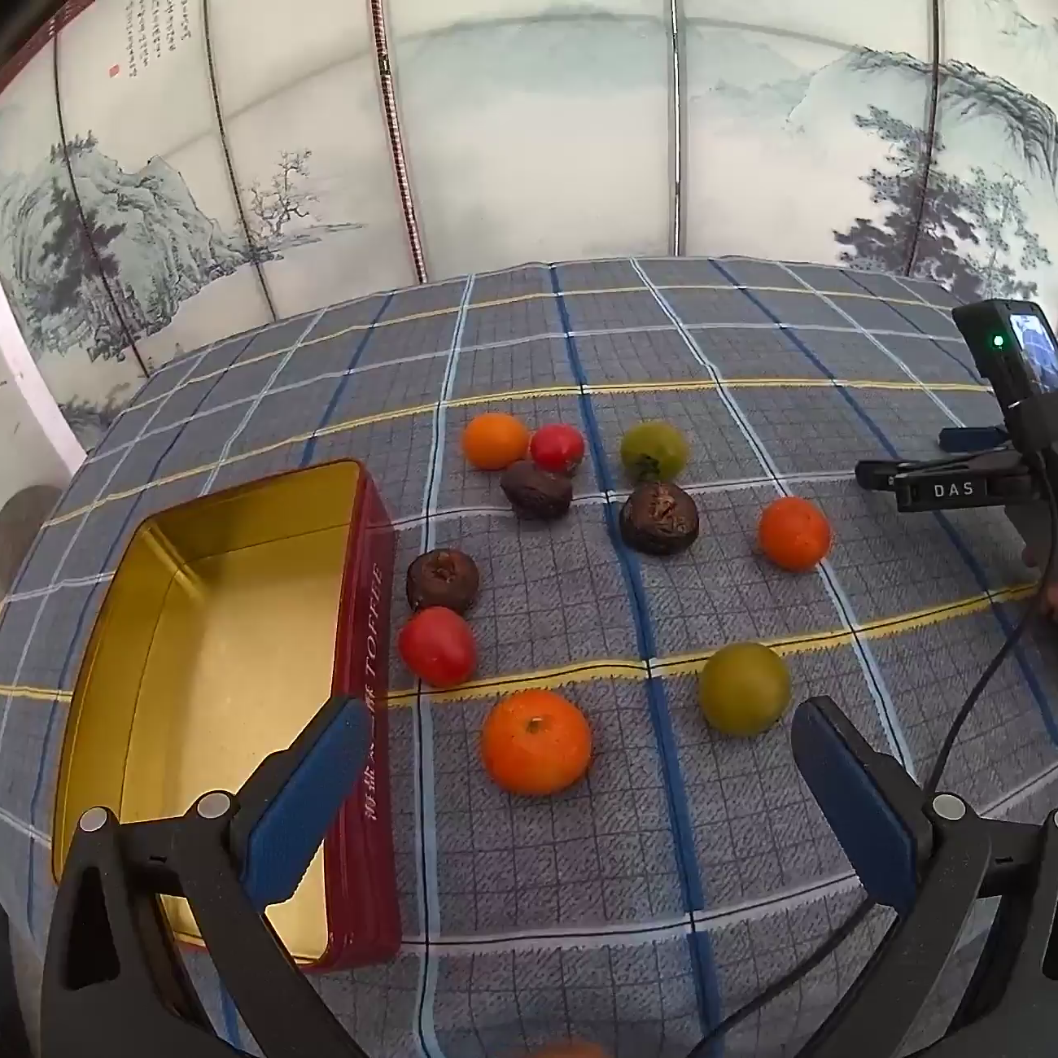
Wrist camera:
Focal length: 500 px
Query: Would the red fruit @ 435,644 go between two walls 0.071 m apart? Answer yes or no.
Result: yes
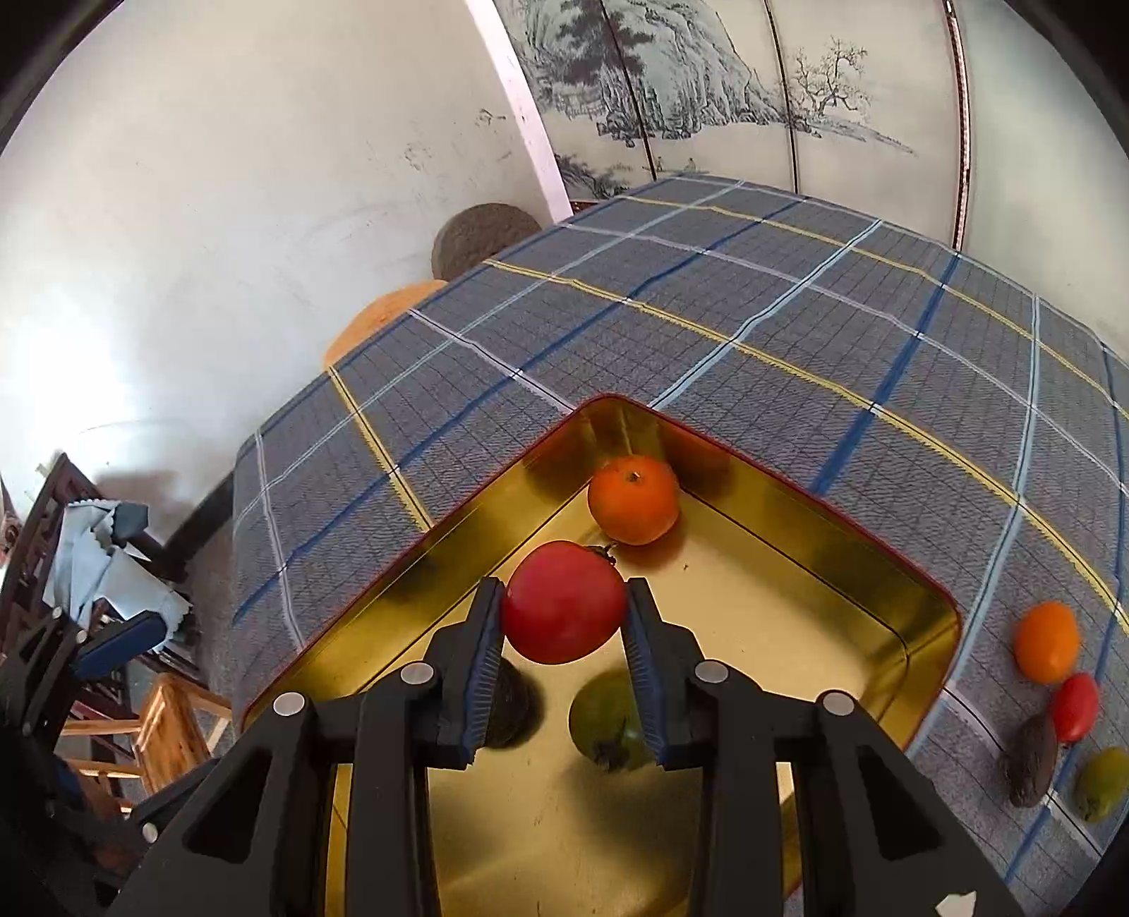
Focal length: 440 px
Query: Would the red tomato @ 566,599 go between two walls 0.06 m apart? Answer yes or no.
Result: yes
